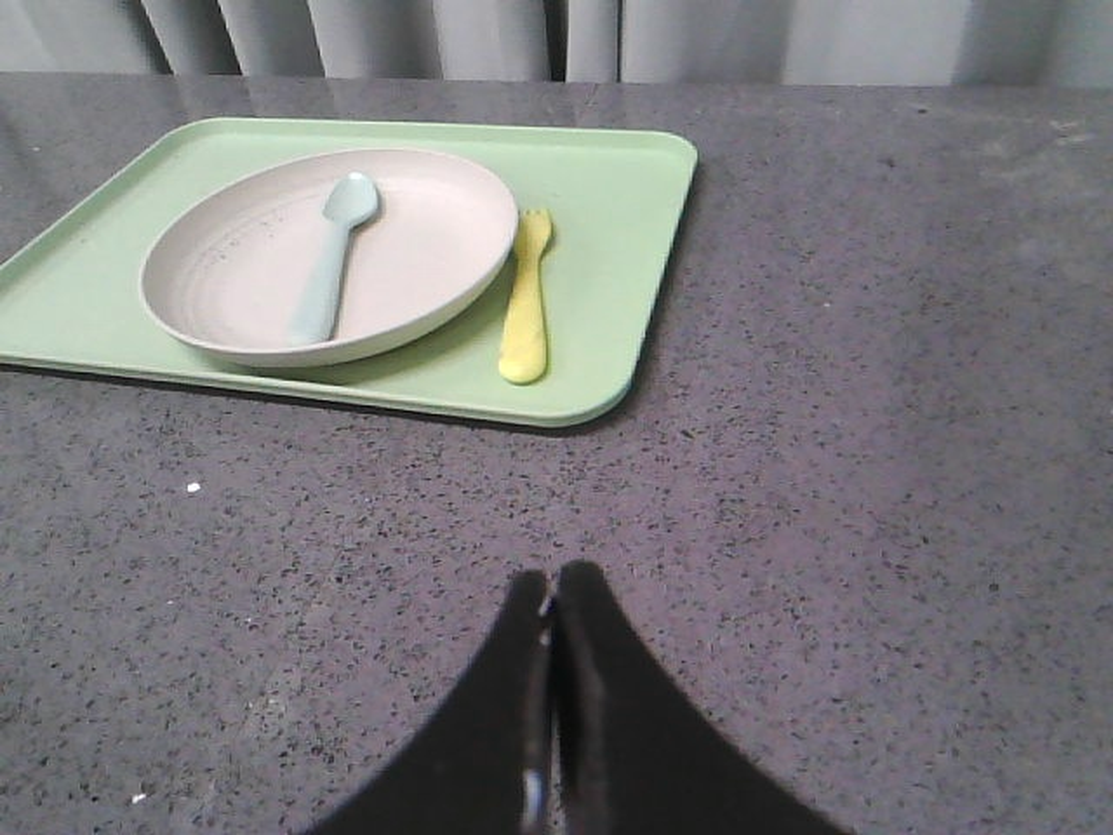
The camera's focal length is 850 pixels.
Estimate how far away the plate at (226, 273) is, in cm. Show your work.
True size ~ 19.1 cm
Edge pixels: (143, 296), (515, 221)
Size in pixels = sqrt((515 - 143)**2 + (296 - 221)**2) = 379 px
Distance from the camera = focal length * true size / size in pixels = 850 * 19.1 / 379 = 42.8 cm
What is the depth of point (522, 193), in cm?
52.7
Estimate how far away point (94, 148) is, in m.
0.64
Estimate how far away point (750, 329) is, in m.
0.41
